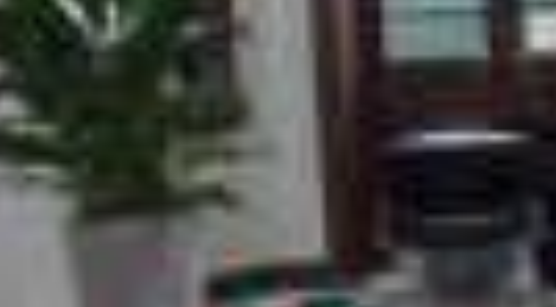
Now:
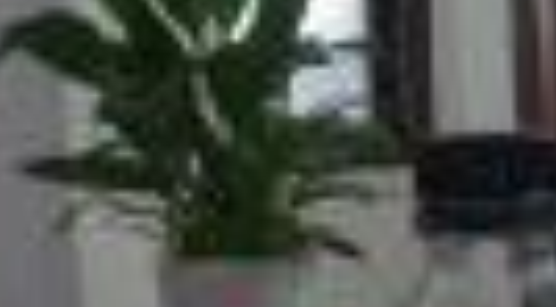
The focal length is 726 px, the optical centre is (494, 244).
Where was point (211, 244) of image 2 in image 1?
[116, 206]
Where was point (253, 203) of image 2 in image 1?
[149, 168]
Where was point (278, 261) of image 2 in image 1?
[179, 216]
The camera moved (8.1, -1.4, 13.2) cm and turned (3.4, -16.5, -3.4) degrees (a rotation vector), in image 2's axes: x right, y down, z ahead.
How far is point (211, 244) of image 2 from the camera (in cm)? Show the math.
Match in image 1: (116, 206)
Lens distortion: too large to triangulate
Estimated depth ≈ 64.9 cm
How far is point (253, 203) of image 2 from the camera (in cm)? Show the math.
Match in image 1: (149, 168)
Lens distortion: too large to triangulate
Estimated depth ≈ 64.7 cm
